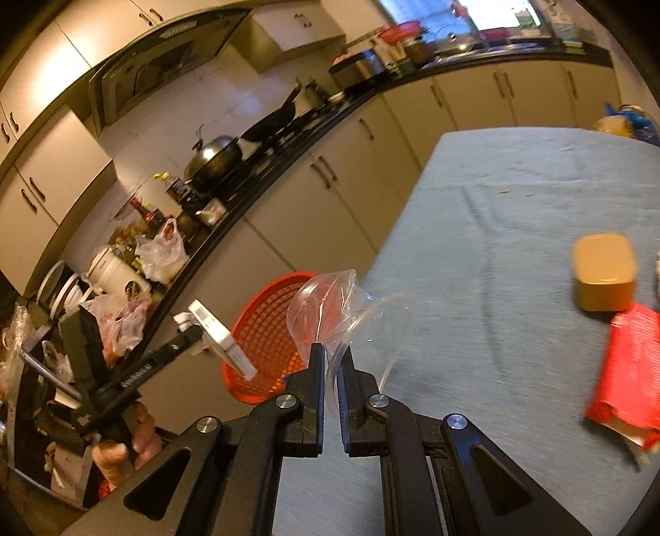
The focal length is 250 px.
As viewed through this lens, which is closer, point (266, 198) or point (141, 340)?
point (141, 340)

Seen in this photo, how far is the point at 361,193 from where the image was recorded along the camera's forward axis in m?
1.153

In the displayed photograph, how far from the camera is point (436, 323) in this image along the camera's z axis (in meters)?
0.214

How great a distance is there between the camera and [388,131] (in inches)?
48.44

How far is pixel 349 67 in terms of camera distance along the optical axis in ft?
3.490

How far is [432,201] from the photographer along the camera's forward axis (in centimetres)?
32.0

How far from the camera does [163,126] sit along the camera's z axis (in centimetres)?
91.0

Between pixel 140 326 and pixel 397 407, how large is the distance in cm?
77.4

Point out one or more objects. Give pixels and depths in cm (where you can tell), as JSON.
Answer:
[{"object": "red packet", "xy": [631, 370]}, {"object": "white box", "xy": [218, 342], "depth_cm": 18.2}, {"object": "basket", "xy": [263, 329], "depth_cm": 43.2}, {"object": "table", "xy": [515, 206], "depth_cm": 23.0}, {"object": "crumpled clear plastic wrapper", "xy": [330, 305]}, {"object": "tan box", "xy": [604, 272]}]

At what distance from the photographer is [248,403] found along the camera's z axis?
0.895 ft

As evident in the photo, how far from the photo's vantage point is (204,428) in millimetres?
60

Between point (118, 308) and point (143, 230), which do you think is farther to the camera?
point (143, 230)

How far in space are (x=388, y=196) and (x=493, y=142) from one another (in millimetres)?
1001

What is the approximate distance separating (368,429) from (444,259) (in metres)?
0.228

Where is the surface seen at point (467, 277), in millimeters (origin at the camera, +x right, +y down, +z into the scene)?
(140, -7, 223)

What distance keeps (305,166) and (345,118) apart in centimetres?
38.4

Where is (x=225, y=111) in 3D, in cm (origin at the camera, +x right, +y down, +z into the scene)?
(-57.0, -98.5, 111.5)

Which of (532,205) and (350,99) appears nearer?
(532,205)
